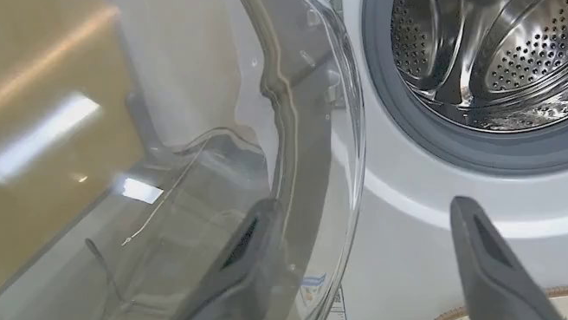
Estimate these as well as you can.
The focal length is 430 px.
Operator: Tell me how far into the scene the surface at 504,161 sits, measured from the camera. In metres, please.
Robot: 0.460
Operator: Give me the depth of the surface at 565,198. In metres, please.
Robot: 0.453
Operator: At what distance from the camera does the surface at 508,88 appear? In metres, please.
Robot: 0.773
